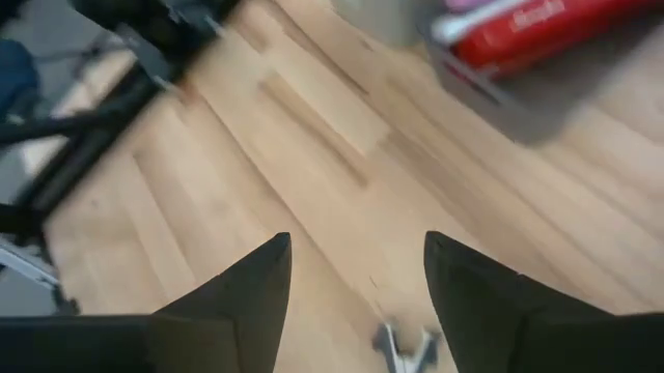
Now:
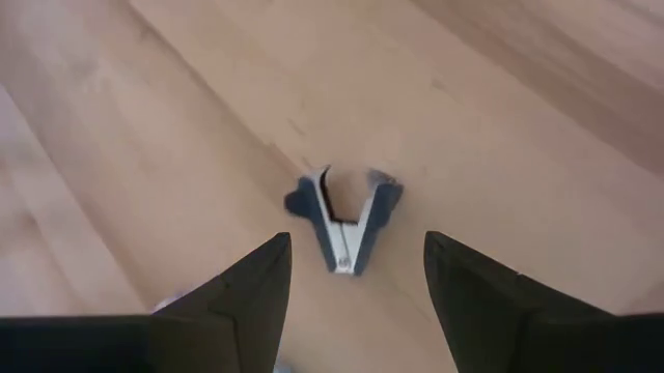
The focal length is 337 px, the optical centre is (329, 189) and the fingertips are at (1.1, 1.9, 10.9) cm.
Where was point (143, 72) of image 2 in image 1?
[264, 219]
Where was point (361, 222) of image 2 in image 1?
[417, 355]
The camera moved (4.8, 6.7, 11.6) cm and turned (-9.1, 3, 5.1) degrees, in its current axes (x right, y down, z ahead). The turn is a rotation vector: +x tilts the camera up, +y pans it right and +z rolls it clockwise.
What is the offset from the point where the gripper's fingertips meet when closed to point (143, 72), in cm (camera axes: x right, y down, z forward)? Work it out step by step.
Match in image 1: (264, 219)
Lens distortion: small
With the camera's turn undone = (264, 219) rotated by (9.1, -3, -5.1) degrees = (246, 172)
Parallax in x = 246 - 143 = 103 px
Pixels from centre = 246 - 329 = -83 px
Depth = (focal length * move right - pixels from centre * move ahead) / parallax = (337 * 4.8 - (-83) * 11.6) / 103 = (1617.6 - (-962.8)) / 103 = 2580.4 / 103 = 25.1 cm
Right of the camera ≈ -14.0 cm
Down from the camera ≈ -8.8 cm
From the fingertips = (right, down, depth) - fingertips = (-14.0, -8.8, 25.1) - (1.1, 1.9, 10.9) = (-15.1, -10.7, 14.2) cm
If I closed now, would that point be between the fingertips? no
